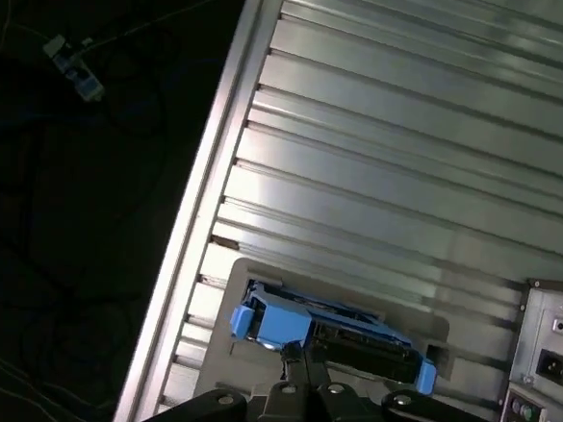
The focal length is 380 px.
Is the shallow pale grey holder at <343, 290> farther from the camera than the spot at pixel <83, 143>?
nope
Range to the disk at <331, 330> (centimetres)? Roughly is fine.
21 cm
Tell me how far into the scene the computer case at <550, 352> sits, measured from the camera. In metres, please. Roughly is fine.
0.34 m
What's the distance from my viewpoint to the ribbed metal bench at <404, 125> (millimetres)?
389 mm
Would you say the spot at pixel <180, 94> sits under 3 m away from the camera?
yep
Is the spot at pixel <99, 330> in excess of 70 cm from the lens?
yep
